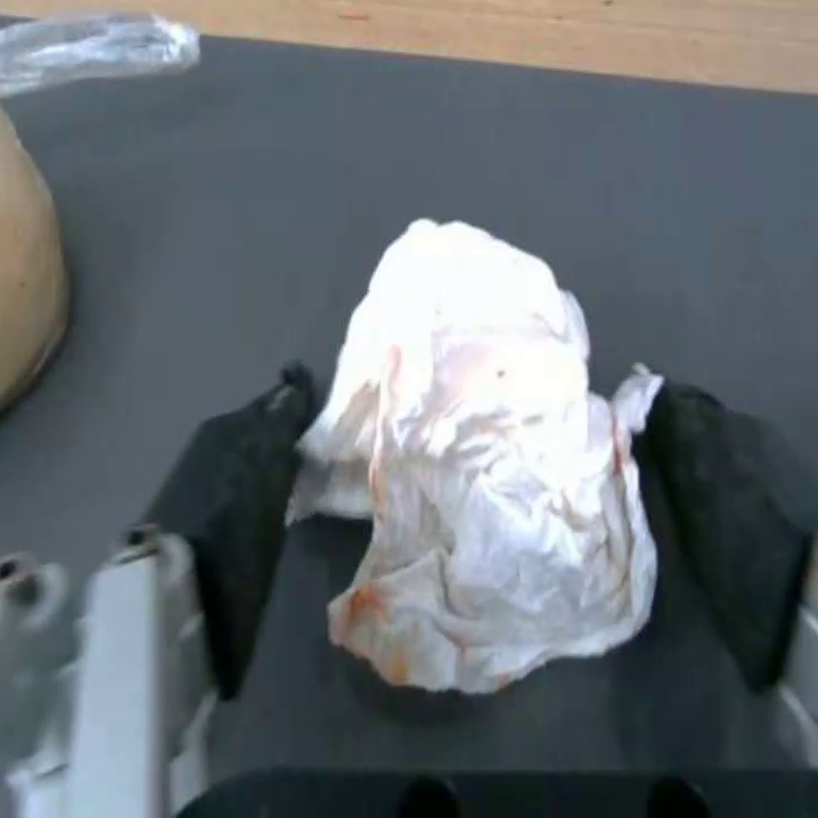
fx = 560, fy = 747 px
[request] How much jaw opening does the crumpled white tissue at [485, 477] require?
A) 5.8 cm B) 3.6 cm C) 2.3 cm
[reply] A
